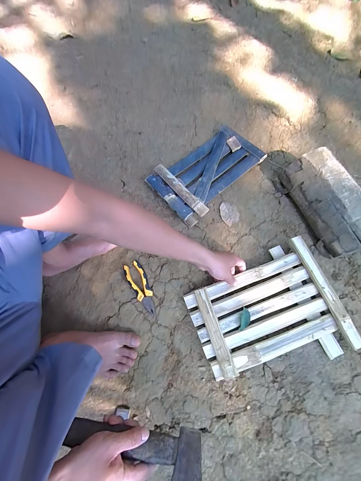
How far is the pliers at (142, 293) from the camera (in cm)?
52.1
